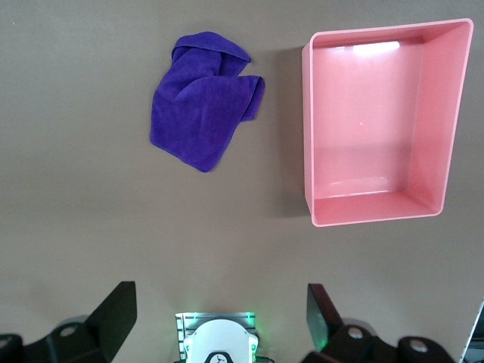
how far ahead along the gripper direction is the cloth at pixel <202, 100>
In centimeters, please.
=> 37.9 centimeters
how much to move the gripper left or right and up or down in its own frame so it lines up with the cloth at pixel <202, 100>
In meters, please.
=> Left: 0.060 meters and up: 0.164 meters
